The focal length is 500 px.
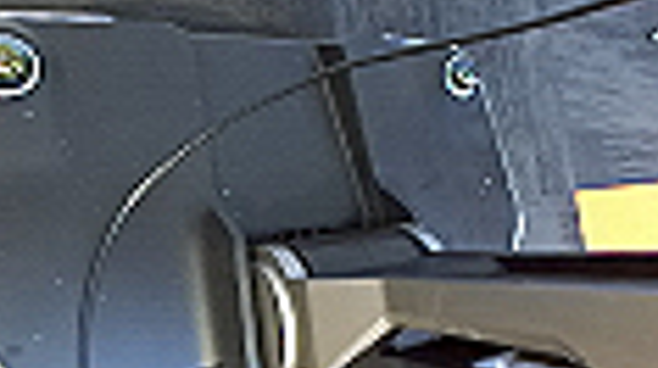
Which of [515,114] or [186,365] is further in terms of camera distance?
[515,114]

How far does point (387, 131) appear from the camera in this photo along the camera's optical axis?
619 mm

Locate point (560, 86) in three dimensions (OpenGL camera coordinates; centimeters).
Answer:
(58.9, 25.0, -132.7)

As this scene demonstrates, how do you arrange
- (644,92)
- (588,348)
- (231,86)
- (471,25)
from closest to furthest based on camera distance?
(588,348) → (231,86) → (471,25) → (644,92)

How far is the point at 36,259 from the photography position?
0.378m

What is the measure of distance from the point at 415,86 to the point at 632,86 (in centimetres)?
113.5

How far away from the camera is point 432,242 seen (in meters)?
0.486

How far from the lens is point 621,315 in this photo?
21.2 centimetres

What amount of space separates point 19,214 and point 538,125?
1.169 meters

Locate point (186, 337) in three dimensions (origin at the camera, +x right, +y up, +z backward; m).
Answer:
(-0.123, -0.133, -0.425)

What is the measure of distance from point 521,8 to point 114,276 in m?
1.215

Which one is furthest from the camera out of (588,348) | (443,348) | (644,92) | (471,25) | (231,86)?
(644,92)

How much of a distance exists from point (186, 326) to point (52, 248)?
129 mm

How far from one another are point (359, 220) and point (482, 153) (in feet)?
0.737

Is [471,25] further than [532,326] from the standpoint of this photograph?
Yes

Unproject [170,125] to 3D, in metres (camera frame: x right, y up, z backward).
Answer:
(-0.153, 0.056, -0.470)

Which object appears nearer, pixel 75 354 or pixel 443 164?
pixel 75 354

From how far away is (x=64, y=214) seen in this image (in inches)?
15.70

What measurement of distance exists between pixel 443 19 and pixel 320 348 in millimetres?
930

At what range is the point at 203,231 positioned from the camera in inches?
17.90

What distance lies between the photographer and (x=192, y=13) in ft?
2.636

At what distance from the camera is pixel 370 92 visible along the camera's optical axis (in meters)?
0.624

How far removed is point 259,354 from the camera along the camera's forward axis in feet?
1.442
